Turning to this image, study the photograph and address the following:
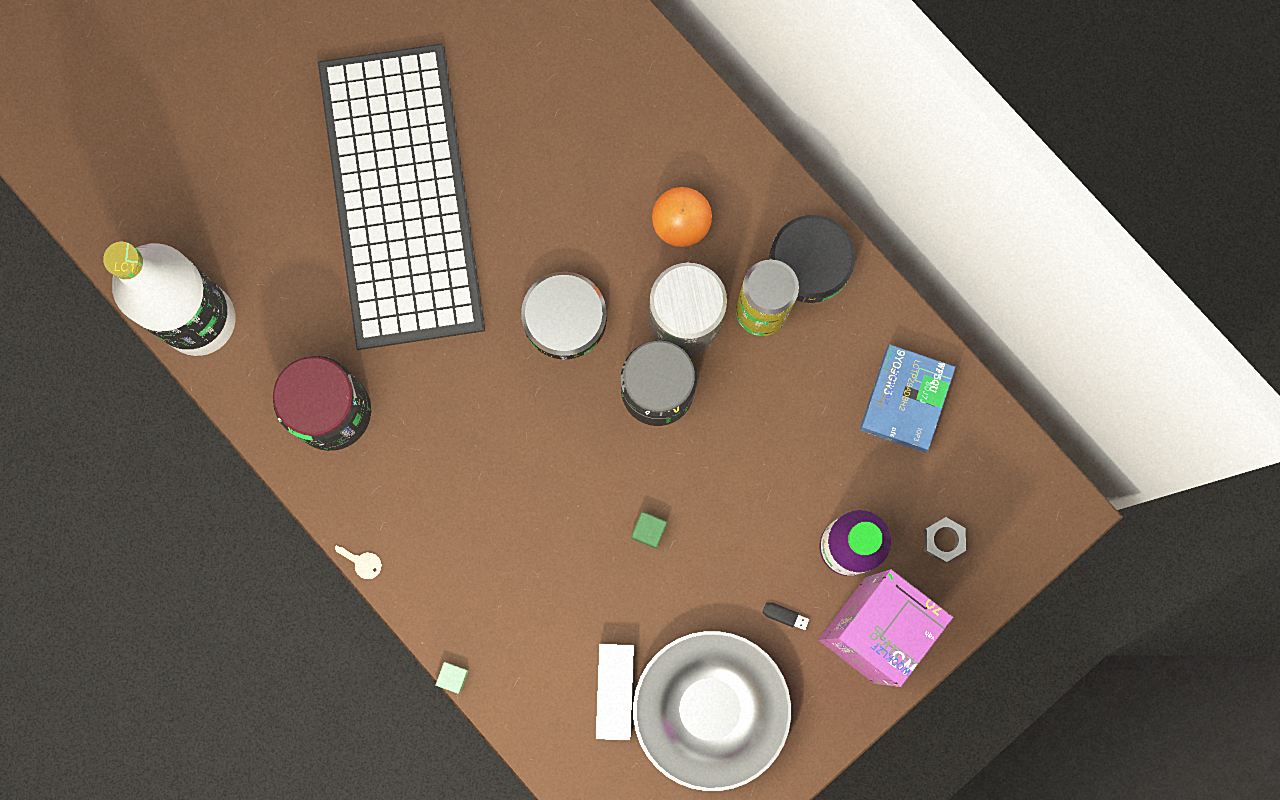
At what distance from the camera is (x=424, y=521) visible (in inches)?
76.46

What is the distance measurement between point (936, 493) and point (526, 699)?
1.500ft

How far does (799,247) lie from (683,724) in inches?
19.18

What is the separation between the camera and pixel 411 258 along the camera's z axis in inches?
77.14

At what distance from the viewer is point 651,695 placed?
74.83 inches

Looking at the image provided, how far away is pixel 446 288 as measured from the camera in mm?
1959

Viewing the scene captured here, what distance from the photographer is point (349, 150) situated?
1974mm

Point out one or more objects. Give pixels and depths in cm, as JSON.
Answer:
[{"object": "cube", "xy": [452, 677], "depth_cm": 189.9}, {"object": "block", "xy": [614, 692], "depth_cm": 188.1}]

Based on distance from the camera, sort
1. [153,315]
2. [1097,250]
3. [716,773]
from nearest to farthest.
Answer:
[1097,250], [153,315], [716,773]

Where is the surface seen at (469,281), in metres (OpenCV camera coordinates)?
(-0.172, -0.119, 1.960)

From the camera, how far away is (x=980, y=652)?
2.566 meters

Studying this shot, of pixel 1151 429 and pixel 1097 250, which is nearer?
pixel 1097 250

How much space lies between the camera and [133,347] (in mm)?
2613

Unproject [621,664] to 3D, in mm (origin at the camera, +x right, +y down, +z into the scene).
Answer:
(-18, 256, 1885)

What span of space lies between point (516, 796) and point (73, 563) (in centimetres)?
66.3

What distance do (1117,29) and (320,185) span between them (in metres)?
1.238

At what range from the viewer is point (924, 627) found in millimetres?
1738

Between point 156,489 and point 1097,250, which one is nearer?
point 1097,250
